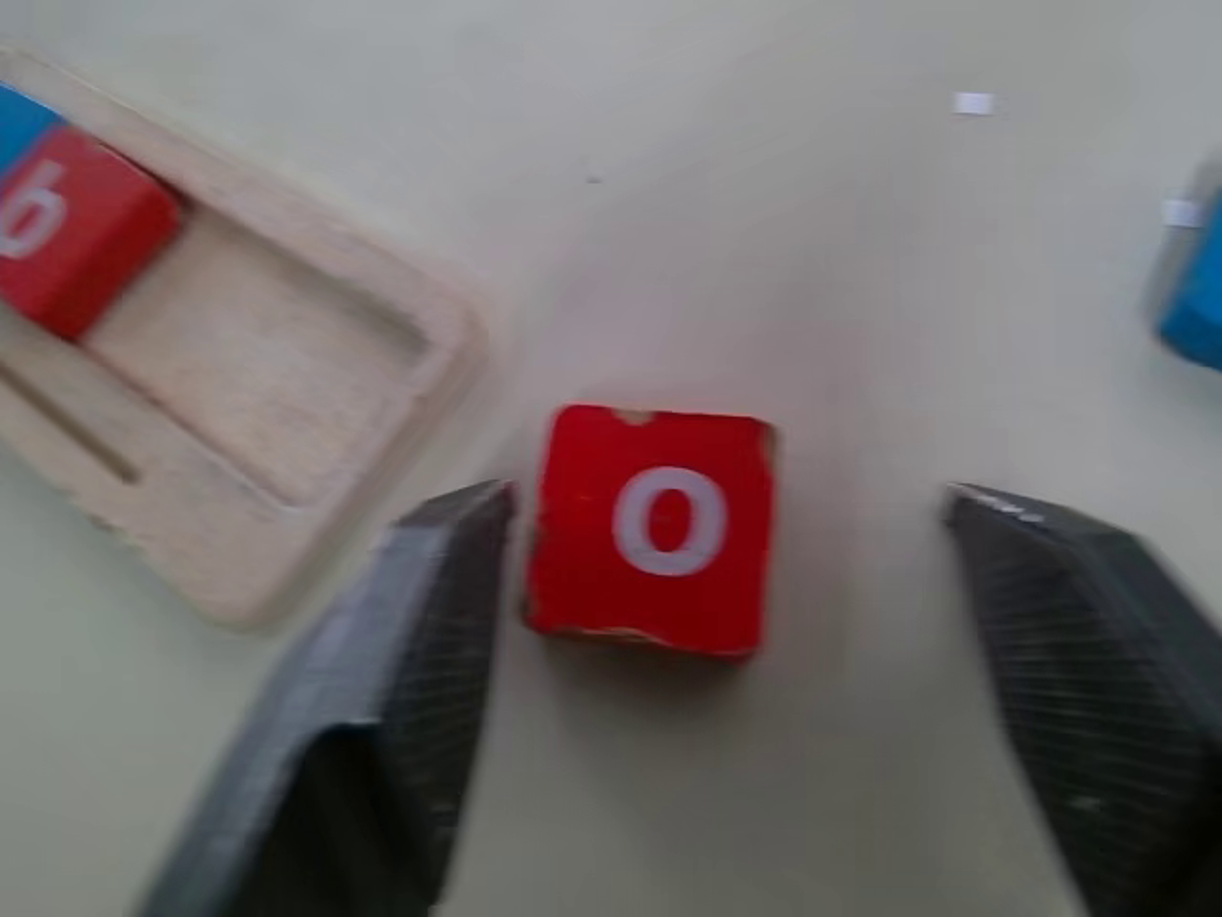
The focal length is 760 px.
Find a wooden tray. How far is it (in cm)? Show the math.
Pixel: (222, 425)
Endpoints: (60, 488), (256, 173)
Apparent span = sqrt((256 - 60)^2 + (488 - 173)^2) = 371 px
True span: about 6.3 cm
Depth = focal length * true span / apparent span = 760 * 6.3 / 371 = 12.9 cm
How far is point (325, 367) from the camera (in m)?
0.119
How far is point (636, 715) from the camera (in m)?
0.097
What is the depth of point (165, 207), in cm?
13.2
